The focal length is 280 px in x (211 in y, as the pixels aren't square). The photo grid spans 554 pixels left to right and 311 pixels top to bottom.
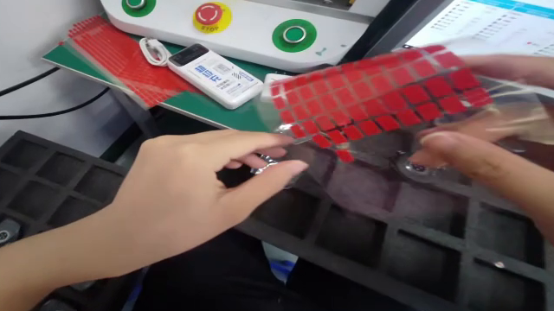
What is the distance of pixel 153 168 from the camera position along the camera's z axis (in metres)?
0.133

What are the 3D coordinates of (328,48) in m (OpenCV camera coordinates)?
(0.069, -0.194, 0.386)

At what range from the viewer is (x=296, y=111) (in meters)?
0.155

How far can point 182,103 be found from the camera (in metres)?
0.370

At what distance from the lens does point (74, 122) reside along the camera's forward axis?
0.591 metres

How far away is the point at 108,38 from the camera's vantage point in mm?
379

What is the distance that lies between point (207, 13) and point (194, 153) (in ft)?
1.108

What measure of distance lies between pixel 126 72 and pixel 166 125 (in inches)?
15.06

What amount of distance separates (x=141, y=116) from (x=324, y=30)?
0.535 m

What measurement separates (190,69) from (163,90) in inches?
2.29

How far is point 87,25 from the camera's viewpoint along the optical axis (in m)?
0.383

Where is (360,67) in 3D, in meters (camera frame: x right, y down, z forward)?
(0.039, -0.056, 0.142)

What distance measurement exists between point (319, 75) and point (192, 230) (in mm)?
124

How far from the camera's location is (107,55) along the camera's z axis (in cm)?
36.9

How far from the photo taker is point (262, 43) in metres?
0.379

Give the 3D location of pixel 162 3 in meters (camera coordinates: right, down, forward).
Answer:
(-0.164, -0.301, 0.349)

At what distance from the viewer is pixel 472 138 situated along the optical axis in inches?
5.41
